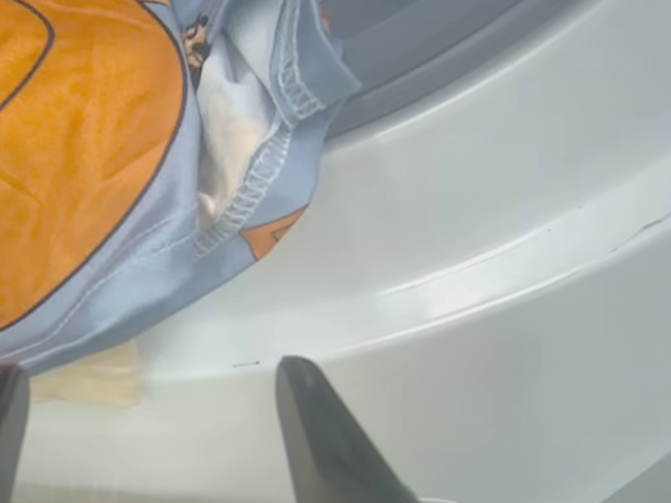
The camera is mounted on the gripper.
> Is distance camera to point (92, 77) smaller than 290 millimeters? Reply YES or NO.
YES
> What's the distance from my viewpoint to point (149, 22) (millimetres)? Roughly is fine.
144 millimeters
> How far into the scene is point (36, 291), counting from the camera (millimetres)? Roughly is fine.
140 millimeters
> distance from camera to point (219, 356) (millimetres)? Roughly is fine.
220 millimeters
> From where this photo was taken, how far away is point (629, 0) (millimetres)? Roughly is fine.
173 millimeters
